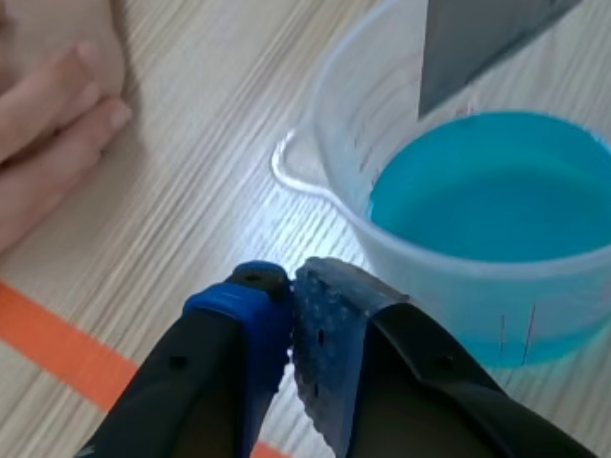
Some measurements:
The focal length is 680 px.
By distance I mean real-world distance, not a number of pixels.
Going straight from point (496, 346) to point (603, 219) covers 5cm.
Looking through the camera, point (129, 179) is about 29cm away.
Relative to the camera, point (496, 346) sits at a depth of 19cm.
